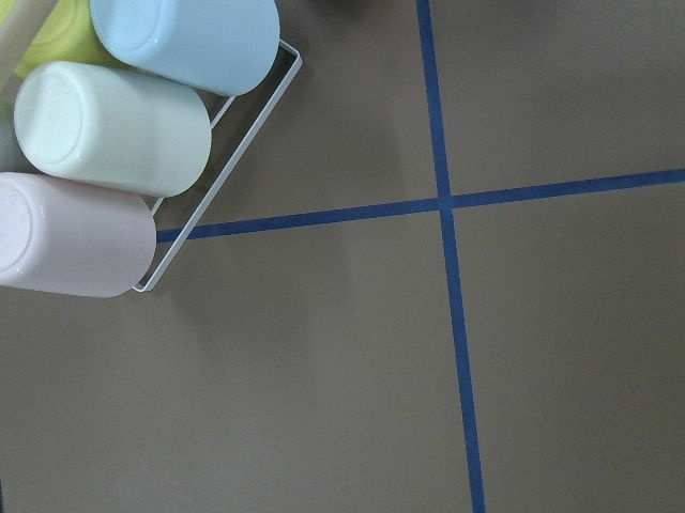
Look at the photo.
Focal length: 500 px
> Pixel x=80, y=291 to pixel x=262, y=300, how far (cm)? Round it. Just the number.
15
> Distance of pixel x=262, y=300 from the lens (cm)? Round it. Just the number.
41
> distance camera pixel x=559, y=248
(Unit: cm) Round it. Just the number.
39
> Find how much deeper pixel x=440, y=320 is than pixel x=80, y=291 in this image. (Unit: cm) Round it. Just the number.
11
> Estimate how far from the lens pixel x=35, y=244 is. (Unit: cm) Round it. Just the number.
25
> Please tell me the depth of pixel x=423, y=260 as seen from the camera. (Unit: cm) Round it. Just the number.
40
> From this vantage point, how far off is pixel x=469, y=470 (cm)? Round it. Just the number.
40
